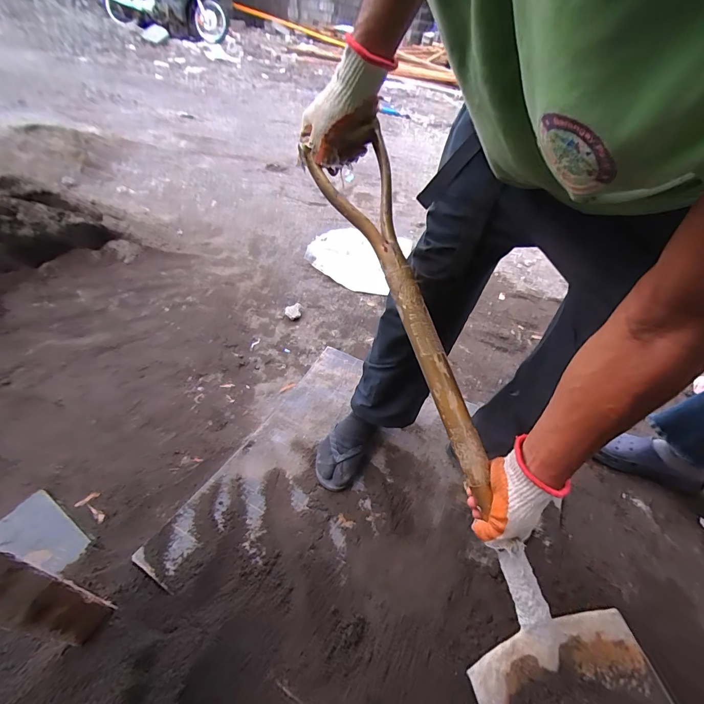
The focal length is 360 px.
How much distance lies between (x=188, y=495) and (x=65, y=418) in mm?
397

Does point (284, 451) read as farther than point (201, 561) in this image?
Yes

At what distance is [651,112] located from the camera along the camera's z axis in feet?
0.518

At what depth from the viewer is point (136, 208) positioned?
1.516m

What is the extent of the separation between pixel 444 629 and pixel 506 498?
0.987ft

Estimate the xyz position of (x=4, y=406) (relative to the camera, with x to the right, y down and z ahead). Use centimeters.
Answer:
(-86.0, 13.5, 88.0)

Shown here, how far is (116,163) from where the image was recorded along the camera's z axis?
176.4cm

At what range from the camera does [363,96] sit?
0.439 m

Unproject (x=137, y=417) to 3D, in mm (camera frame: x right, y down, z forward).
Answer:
(-533, 162, 885)

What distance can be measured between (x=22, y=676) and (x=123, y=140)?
2338 millimetres

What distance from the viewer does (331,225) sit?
5.551 ft

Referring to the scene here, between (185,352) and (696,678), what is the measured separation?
125.5 centimetres

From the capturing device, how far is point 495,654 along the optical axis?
48.8 cm

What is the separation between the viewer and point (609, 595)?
0.631 m

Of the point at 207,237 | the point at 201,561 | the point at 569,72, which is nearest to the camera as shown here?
the point at 569,72

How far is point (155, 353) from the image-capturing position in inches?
41.23

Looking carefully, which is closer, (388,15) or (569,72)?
(569,72)

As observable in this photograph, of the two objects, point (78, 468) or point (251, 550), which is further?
point (78, 468)

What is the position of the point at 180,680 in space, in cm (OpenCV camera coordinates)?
(-21.6, 41.3, 44.7)

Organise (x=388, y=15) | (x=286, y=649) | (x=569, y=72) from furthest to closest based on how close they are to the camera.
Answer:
(x=286, y=649) > (x=388, y=15) > (x=569, y=72)

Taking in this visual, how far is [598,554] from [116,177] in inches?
87.14

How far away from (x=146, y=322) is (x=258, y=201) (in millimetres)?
960

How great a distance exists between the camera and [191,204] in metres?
1.692
